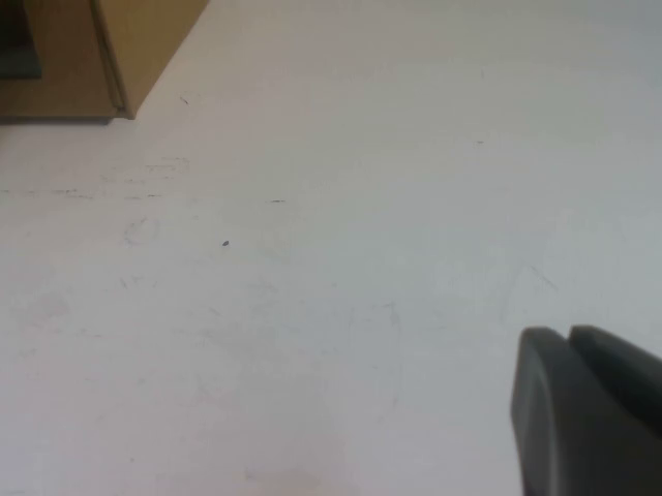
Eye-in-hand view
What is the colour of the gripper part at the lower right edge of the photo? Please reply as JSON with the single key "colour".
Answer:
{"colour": "dark grey"}
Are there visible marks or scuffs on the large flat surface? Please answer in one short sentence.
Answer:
Yes, there are visible marks and scuffs on the surface.
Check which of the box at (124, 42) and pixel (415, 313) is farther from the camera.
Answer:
The box at (124, 42)
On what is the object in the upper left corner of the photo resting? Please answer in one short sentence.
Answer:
The brown box-like object is resting on a pale, marked surface.
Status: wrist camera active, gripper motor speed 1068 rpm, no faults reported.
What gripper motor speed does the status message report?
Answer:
1068 rpm
